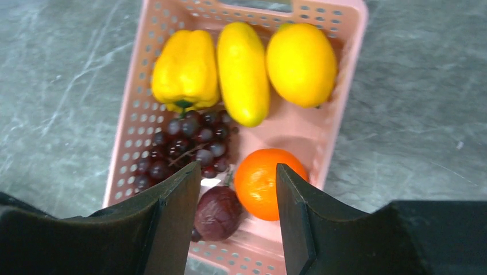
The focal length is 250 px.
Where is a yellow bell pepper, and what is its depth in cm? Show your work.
Location: (185, 77)
Endpoints: (179, 30), (188, 110)
Size in pixels = √((188 - 179)² + (110 - 30)²) = 81 px
Physical size ≈ 8.8 cm
Depth = focal length · physical size / size in pixels = 250 · 8.8 / 81 = 27.2 cm
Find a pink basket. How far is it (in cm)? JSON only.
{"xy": [298, 130], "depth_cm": 29.7}
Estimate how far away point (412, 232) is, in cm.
3.2
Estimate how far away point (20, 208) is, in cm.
39.7
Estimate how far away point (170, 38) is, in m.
0.278
